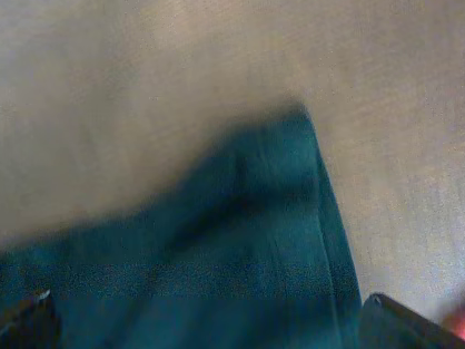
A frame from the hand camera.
left or right of the gripper, the corner cloth at column 234, row 257?

right

fingertips to the corner cloth at column 234, row 257, forward component along the gripper's pointing direction only?

6.5 centimeters

